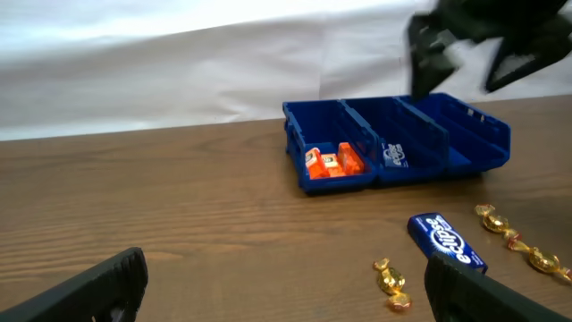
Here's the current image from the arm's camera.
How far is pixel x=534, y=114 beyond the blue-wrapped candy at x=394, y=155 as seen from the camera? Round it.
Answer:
19 centimetres
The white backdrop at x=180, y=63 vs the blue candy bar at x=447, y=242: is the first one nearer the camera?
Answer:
no
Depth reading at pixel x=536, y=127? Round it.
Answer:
58 centimetres
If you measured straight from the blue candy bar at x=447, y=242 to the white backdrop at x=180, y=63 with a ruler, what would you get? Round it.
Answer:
50 centimetres
